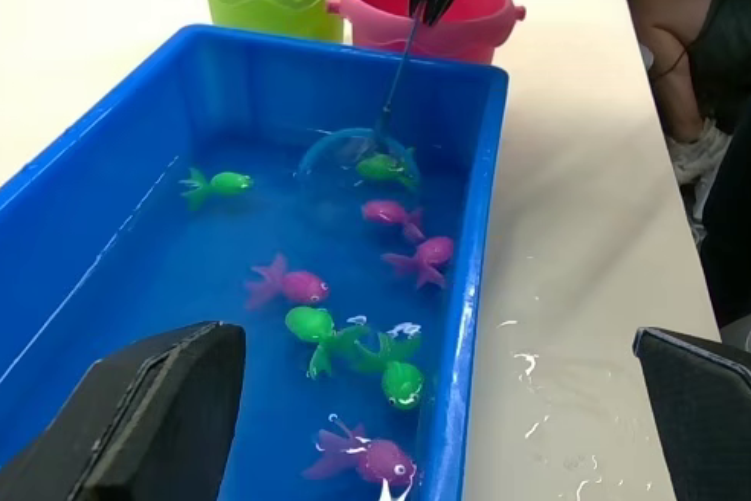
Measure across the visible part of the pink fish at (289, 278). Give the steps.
Physical size ≈ 3.5 cm
Edges: (247, 283), (318, 276)
Size in pixels = √((318 - 247)² + (283 - 276)²) = 71 px
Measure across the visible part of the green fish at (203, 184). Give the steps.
Physical size ≈ 3.3 cm
Edges: (181, 193), (237, 172)
Size in pixels = √((237 - 181)² + (193 - 172)²) = 60 px
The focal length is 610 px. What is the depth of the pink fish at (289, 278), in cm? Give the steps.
Depth = focal length · physical size / size in pixels = 610 · 3.5 / 71 = 30.1 cm
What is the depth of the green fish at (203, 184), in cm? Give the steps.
Depth = focal length · physical size / size in pixels = 610 · 3.3 / 60 = 33.5 cm
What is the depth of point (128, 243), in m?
0.306
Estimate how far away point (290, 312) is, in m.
0.264
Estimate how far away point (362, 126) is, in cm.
38.2
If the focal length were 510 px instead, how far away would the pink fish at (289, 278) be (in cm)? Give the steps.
Depth = focal length · physical size / size in pixels = 510 · 3.5 / 71 = 25.1 cm
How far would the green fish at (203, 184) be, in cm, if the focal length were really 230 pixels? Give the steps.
Depth = focal length · physical size / size in pixels = 230 · 3.3 / 60 = 12.7 cm
